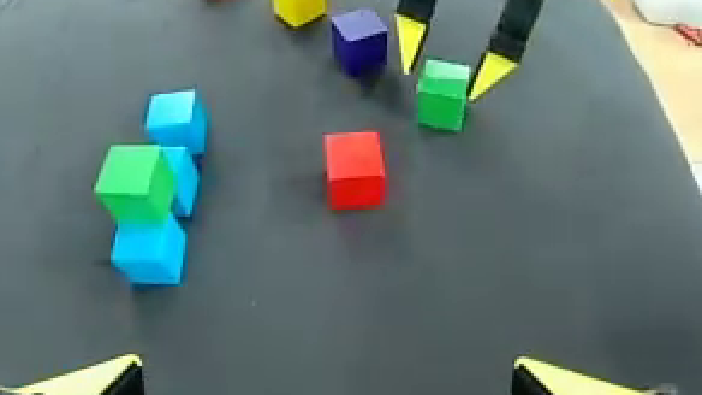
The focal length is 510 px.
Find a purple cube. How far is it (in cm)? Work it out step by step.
Location: (364, 42)
Endpoints: (359, 10), (359, 78)
Size in the image = 78 - 10 = 68 px
Physical size ≈ 4.8 cm
Distance = focal length × physical size / size in the image = 510 × 4.8 / 68 = 36.0 cm
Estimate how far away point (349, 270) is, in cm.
26.6
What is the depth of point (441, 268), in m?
0.26
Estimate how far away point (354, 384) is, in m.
0.23
